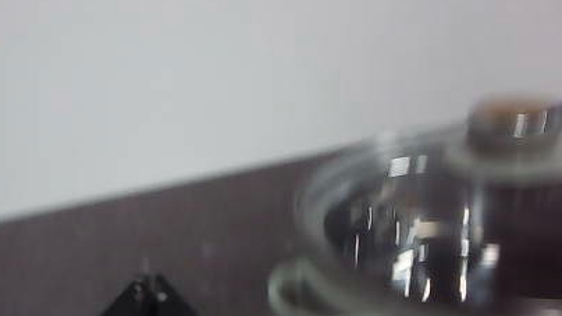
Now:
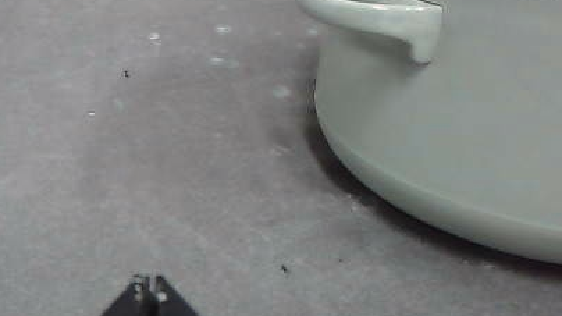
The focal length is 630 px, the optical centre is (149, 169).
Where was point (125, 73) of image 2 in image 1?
hidden
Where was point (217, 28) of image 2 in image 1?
[202, 250]
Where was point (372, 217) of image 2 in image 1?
out of view
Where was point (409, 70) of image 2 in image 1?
out of view
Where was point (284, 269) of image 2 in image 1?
out of view
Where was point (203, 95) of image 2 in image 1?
out of view
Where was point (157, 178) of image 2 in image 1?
out of view
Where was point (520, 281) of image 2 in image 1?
out of view
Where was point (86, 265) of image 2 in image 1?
out of view
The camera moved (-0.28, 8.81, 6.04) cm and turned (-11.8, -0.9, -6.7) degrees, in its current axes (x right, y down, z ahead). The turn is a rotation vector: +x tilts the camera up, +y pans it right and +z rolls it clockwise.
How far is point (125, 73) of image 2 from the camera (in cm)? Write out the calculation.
Match in image 1: hidden, so can't triangulate
Depth ≈ 51.8 cm
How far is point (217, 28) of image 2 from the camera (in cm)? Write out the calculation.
Match in image 1: (202, 250)
Lens distortion: small
Without the rotation = (202, 250) rotated by (11.8, 0.9, 6.7) degrees = (209, 126)
Shift in y = 126 − 28 = 98 px
Pixels from centre = 126 − 169 = -43 px
Depth = (focal length × move down − pixels from centre × move ahead) / shift = (630 × 8.81 − (-43) × 6.04) / 98 = (5550.3 − (-259.72)) / 98 = 5810.02 / 98 = 59.3 cm
